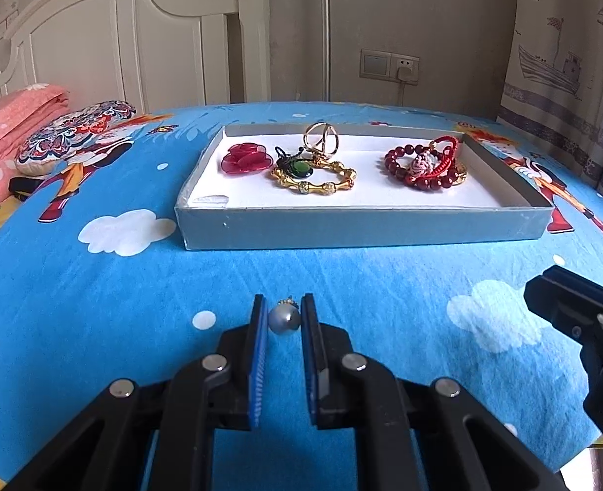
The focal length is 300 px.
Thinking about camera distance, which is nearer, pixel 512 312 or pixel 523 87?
pixel 512 312

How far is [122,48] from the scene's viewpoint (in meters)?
0.720

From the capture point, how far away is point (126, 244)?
195 millimetres

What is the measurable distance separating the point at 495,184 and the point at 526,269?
12.5 cm

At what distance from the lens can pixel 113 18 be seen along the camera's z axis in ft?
2.127

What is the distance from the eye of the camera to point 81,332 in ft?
0.439

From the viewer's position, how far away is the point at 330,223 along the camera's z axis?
182 mm

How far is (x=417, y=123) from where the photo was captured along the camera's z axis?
1.473 ft

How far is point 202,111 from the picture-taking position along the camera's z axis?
444 millimetres

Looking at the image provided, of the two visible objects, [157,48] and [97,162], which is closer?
[97,162]

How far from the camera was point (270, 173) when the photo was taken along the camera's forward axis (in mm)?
271

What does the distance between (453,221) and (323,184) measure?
107mm

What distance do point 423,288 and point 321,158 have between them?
0.564 ft

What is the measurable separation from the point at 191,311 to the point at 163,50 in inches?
36.62

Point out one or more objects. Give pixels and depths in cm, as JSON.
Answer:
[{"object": "grey tray", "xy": [365, 226], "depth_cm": 18.5}, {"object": "blue bedspread", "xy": [335, 266], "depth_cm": 18.5}]

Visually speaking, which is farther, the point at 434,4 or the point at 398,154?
the point at 434,4

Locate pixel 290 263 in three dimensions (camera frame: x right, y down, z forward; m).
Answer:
(-0.007, 0.011, 0.186)

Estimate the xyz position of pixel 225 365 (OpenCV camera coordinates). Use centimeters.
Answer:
(-2.1, 3.3, 7.8)
